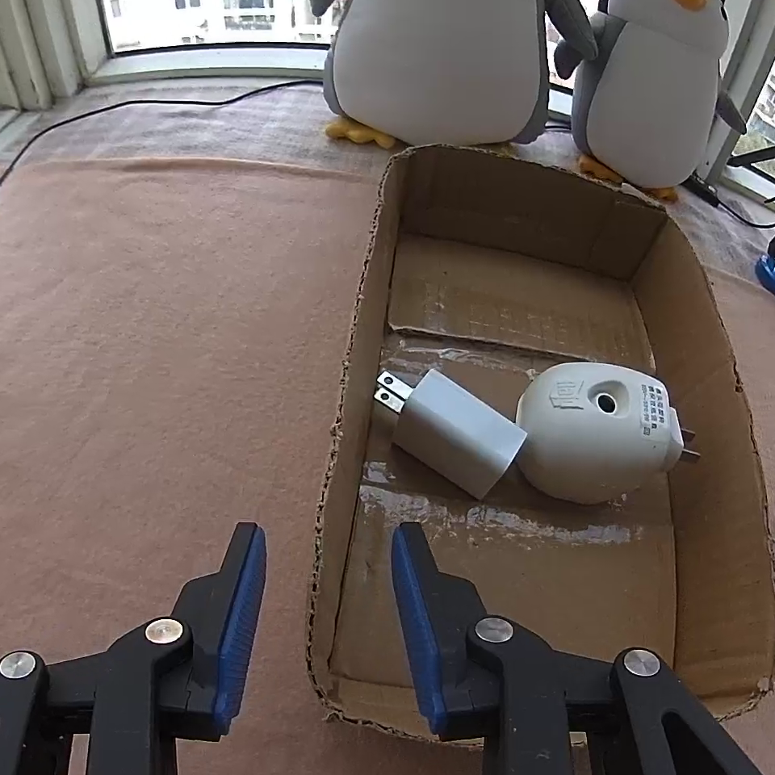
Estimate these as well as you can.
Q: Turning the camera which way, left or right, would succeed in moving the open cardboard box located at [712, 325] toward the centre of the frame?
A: right
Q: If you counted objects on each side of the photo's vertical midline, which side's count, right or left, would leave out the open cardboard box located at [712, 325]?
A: left
